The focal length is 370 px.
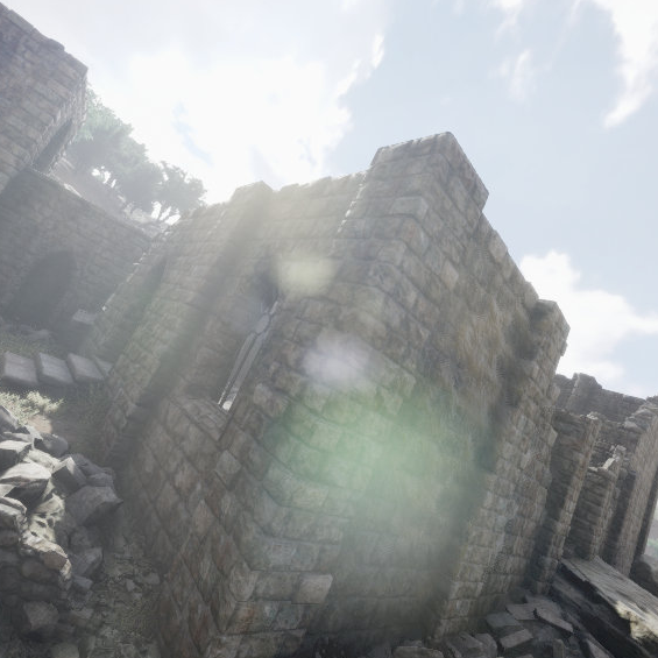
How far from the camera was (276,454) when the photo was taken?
4.38 meters

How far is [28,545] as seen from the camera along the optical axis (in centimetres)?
385

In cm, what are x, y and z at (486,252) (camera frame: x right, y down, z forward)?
(264, -131, 629)

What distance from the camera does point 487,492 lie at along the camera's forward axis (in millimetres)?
7161

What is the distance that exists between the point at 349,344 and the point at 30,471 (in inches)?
179

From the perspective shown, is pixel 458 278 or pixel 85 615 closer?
pixel 85 615

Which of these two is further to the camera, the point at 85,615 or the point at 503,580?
the point at 503,580

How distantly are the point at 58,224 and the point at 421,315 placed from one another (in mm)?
17107

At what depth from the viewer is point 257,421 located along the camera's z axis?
4847 mm

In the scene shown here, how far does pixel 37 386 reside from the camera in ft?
31.4

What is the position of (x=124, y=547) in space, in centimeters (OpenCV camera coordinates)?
(-303, 321, 558)

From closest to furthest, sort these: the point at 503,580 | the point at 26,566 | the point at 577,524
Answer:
the point at 26,566
the point at 503,580
the point at 577,524

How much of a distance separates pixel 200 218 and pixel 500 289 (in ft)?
29.6

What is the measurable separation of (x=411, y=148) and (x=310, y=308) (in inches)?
105

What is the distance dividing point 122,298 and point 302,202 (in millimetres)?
9256

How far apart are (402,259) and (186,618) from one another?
477 centimetres

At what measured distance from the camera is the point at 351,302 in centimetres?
465

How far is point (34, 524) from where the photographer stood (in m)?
4.66

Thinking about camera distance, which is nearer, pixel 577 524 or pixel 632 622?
pixel 632 622

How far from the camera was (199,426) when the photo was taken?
6381 millimetres

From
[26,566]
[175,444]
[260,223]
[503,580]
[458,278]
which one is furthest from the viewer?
[503,580]

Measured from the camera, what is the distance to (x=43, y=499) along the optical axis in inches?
197

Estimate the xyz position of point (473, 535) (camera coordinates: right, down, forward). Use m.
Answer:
(2.64, 3.75, 7.10)
